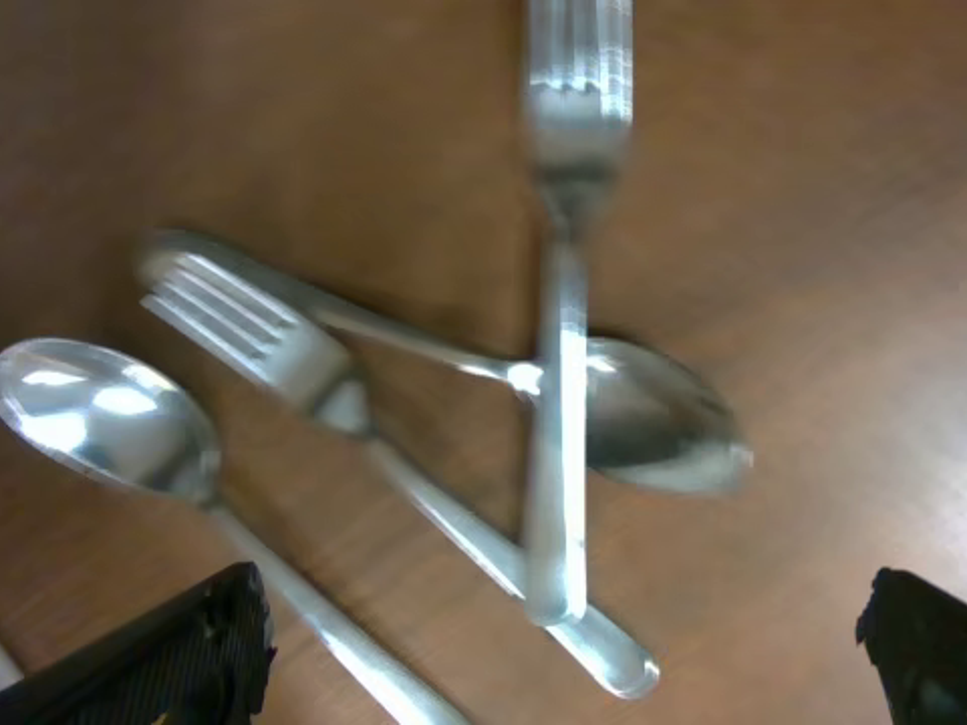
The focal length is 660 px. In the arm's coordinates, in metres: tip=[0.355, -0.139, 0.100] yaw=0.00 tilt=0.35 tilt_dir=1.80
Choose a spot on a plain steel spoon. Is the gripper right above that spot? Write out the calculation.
Plain steel spoon: pixel (663, 436)
Going straight down, the gripper lands at: (595, 450)
Error right in the image ≈ 0.019 m
Error up in the image ≈ 0.006 m
Image right, in the arm's axes = (cos(yaw), sin(yaw)) = (cos(0.00), sin(0.00)) = (1.000, 0.000)
Image up, in the arm's axes = (-sin(yaw), cos(yaw)) = (0.000, 1.000)
Move = error right × image right + error up × image up = 0.019 × (1.000, 0.000) + 0.006 × (0.000, 1.000) = (0.019, 0.006) m
New position = tip + move = (0.355, -0.139) + (0.019, 0.006) = (0.374, -0.133) m
Distance to move = √(0.019² + 0.006²) = 0.01992 m
Lined up (within 0.02 m)? 0.01992 < 0.02, so yes
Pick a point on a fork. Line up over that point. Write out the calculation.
Fork: pixel (593, 123)
Going straight down, the gripper lands at: (595, 450)
Error right in the image ≈ -0.002 m
Error up in the image ≈ 0.097 m
Image right, in the arm's axes = (cos(yaw), sin(yaw)) = (cos(0.00), sin(0.00)) = (1.000, 0.000)
Image up, in the arm's axes = (-sin(yaw), cos(yaw)) = (0.000, 1.000)
Move = error right × image right + error up × image up = -0.002 × (1.000, 0.000) + 0.097 × (0.000, 1.000) = (-0.002, 0.097) m
New position = tip + move = (0.355, -0.139) + (-0.002, 0.097) = (0.353, -0.042) m
Distance to move = √((-0.002)² + 0.097²) = 0.097 m
Lined up to begin with (within 0.02 m)? 0.097 ≥ 0.02, so no
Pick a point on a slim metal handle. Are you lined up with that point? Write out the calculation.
Slim metal handle: pixel (399, 691)
Going straight down, the gripper lands at: (595, 450)
Error right in the image ≈ -0.066 m
Error up in the image ≈ -0.087 m
Image right, in the arm's axes = (cos(yaw), sin(yaw)) = (cos(0.00), sin(0.00)) = (1.000, 0.000)
Image up, in the arm's axes = (-sin(yaw), cos(yaw)) = (0.000, 1.000)
Move = error right × image right + error up × image up = -0.066 × (1.000, 0.000) + (-0.087) × (0.000, 1.000) = (-0.066, -0.087) m
New position = tip + move = (0.355, -0.139) + (-0.066, -0.087) = (0.289, -0.226) m
Distance to move = √((-0.066)² + (-0.087)²) = 0.109 m
Lined up (within 0.02 m)? 0.109 ≥ 0.02, so no
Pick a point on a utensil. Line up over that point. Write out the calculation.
Utensil: pixel (95, 409)
Going straight down, the gripper lands at: (595, 450)
Error right in the image ≈ -0.146 m
Error up in the image ≈ 0.011 m
Image right, in the arm's axes = (cos(yaw), sin(yaw)) = (cos(0.00), sin(0.00)) = (1.000, 0.000)
Image up, in the arm's axes = (-sin(yaw), cos(yaw)) = (0.000, 1.000)
Move = error right × image right + error up × image up = -0.146 × (1.000, 0.000) + 0.011 × (0.000, 1.000) = (-0.146, 0.011) m
New position = tip + move = (0.355, -0.139) + (-0.146, 0.011) = (0.209, -0.128) m
Distance to move = √((-0.146)² + 0.011²) = 0.146 m
Lined up to begin with (within 0.02 m)? 0.146 ≥ 0.02, so no
